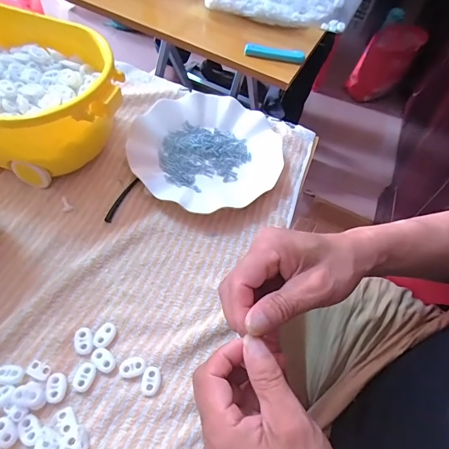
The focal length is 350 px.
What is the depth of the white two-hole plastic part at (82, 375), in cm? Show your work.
Opposite edges: (91, 363), (77, 391)
Actual size ≈ 2.7 cm
Size in pixels = √((91 − 77)² + (391 − 363)²) = 31 px
Depth = focal length × actual size / size in pixels = 350 × 2.7 / 31 = 30.5 cm
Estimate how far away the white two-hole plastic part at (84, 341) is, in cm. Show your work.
Opposite edges: (83, 327), (83, 355)
Actual size ≈ 2.5 cm
Size in pixels = 355 − 327 = 28 px
Depth = focal length × actual size / size in pixels = 350 × 2.5 / 28 = 31.2 cm
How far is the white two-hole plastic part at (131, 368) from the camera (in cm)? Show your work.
Opposite edges: (119, 367), (146, 367)
Actual size ≈ 2.3 cm
Size in pixels = 146 − 119 = 27 px
Depth = focal length × actual size / size in pixels = 350 × 2.3 / 27 = 29.8 cm
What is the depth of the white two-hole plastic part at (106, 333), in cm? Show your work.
Opposite edges: (114, 325), (94, 346)
Actual size ≈ 2.6 cm
Size in pixels = √((114 − 94)² + (346 − 325)²) = 29 px
Depth = focal length × actual size / size in pixels = 350 × 2.6 / 29 = 31.4 cm
